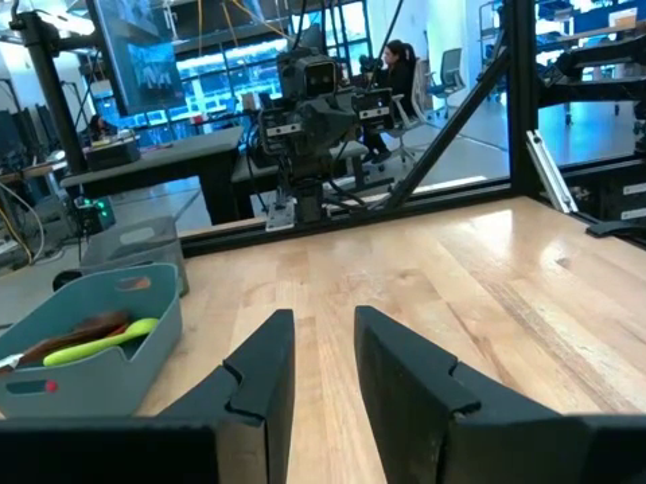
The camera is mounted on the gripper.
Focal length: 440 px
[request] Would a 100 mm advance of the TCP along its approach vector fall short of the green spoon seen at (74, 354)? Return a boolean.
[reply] true
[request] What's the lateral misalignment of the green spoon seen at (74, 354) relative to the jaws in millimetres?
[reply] left: 185 mm
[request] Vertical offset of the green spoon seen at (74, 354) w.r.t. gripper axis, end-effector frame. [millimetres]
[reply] down: 156 mm
